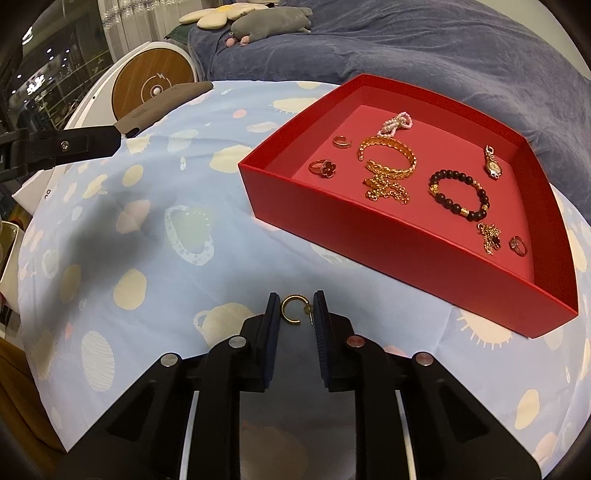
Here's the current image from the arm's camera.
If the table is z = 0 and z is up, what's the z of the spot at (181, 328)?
Approx. 0.0cm.
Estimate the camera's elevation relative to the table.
Approx. 12.6cm.
